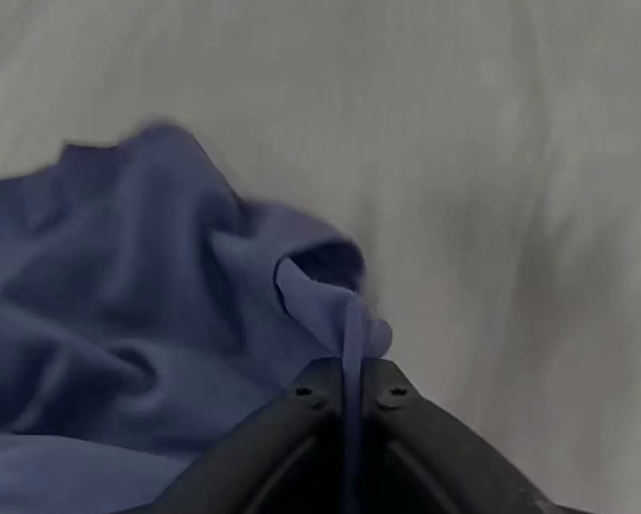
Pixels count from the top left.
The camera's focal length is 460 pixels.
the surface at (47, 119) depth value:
24.9 centimeters
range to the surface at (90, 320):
18.1 centimeters
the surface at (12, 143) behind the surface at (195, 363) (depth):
8.4 centimeters
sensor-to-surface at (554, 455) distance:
14.2 centimeters
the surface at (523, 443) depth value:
14.6 centimeters
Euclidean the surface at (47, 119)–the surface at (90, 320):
14.9 centimeters
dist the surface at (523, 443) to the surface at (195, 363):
12.0 centimeters
